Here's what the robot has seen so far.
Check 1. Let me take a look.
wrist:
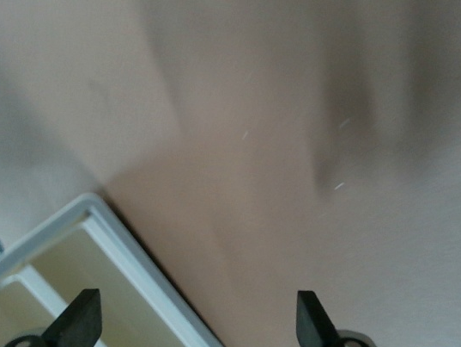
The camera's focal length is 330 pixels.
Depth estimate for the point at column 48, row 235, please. approx. 272mm
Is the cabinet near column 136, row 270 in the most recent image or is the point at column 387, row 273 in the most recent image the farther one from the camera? the cabinet near column 136, row 270 in the most recent image
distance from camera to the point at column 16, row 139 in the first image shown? approx. 367mm
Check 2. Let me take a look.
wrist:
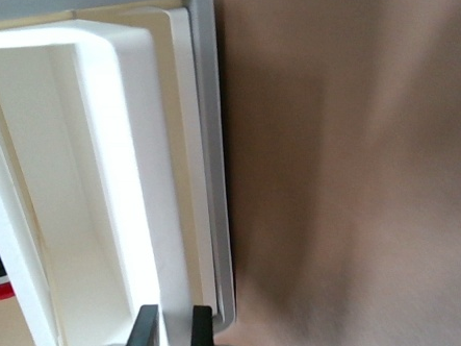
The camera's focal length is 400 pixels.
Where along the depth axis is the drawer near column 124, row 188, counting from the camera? approx. 147mm
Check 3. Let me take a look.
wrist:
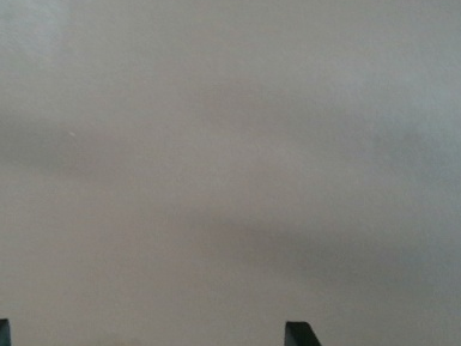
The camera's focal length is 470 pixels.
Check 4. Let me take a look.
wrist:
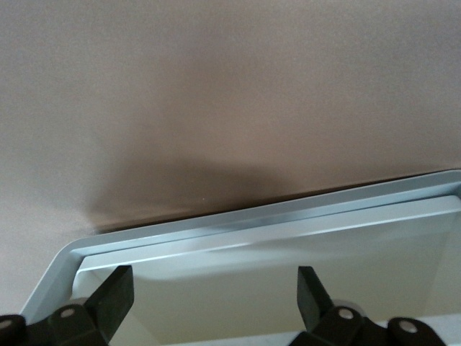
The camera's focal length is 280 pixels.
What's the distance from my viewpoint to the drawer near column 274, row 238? approx. 175mm
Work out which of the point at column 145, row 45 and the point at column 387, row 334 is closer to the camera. the point at column 387, row 334
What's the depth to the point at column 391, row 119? approx. 154mm
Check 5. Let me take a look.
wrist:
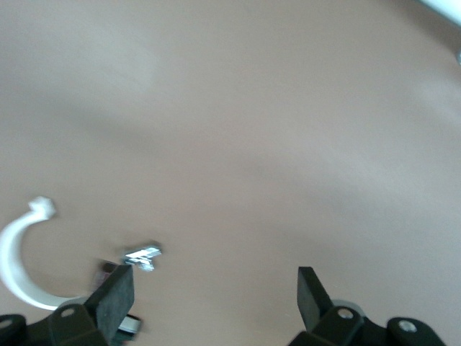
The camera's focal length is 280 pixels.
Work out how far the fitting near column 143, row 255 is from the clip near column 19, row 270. approx. 203mm
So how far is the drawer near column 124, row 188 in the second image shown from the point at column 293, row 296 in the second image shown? approx. 158mm
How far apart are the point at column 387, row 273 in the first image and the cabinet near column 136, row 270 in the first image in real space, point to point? approx. 227mm
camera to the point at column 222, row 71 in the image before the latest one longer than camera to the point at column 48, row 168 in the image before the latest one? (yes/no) no
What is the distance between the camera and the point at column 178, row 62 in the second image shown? approx. 261mm
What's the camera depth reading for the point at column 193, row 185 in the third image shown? approx. 340mm
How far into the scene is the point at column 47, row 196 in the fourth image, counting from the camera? approx. 199mm
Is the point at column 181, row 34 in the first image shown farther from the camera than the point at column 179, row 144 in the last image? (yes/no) no
